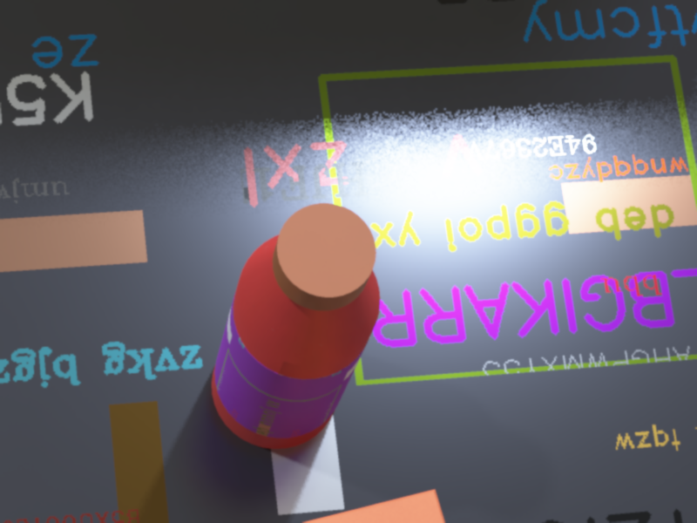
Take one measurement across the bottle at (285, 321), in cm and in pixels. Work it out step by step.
Physical size ≈ 4.4 cm
Endpoints: (232, 305), (365, 346)
Size in the image = √((365 - 232)² + (346 - 305)²) = 139 px
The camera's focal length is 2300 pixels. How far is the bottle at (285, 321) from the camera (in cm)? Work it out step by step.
Distance from the camera = focal length · physical size / size in the image = 2300 · 4.4 / 139 = 72.8 cm
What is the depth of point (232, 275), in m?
0.84
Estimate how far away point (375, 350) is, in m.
0.83
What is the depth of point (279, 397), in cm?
75.8
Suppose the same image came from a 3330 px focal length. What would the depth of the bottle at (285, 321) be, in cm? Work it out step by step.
Distance from the camera = focal length · physical size / size in the image = 3330 · 4.4 / 139 = 105.4 cm
